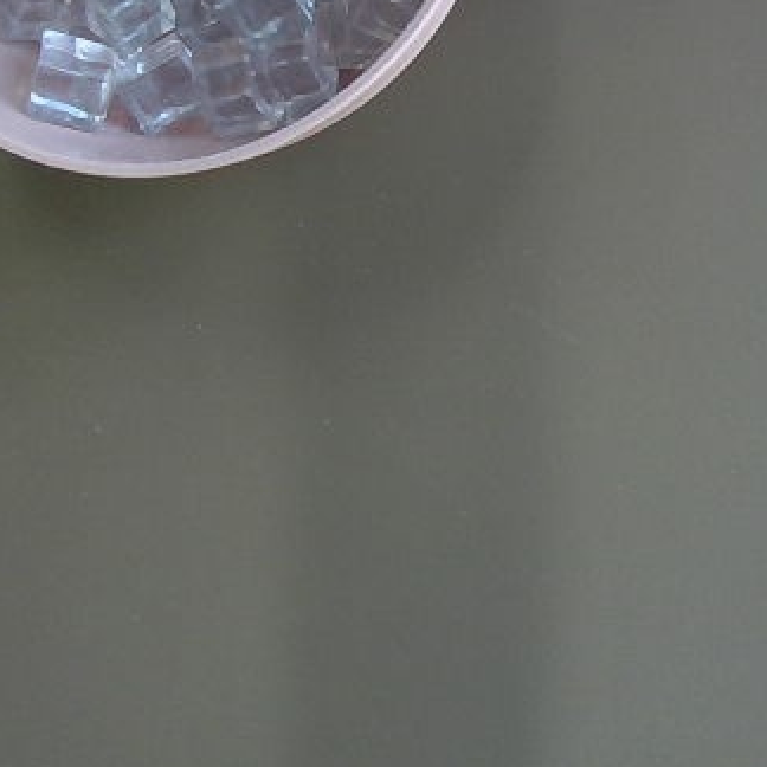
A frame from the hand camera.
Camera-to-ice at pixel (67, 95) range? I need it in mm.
334
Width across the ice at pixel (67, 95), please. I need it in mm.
23
